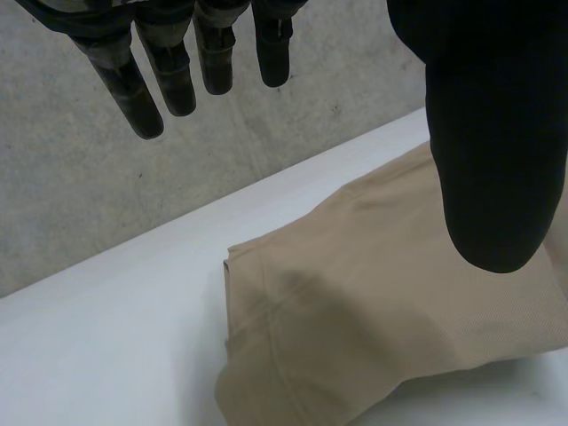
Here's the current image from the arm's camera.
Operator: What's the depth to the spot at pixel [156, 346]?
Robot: Approximately 14.8 inches.
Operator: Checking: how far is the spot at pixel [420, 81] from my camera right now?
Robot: Approximately 32.0 inches.
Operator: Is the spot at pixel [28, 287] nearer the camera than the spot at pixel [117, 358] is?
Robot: No.
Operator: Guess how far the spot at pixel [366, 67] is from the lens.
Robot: Approximately 29.7 inches.
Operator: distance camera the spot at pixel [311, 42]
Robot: Approximately 27.4 inches.
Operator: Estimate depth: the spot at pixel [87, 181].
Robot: Approximately 23.7 inches.
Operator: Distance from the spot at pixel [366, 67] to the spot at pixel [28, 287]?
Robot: Approximately 30.7 inches.
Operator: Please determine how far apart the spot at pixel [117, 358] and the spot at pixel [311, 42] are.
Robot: Approximately 25.2 inches.
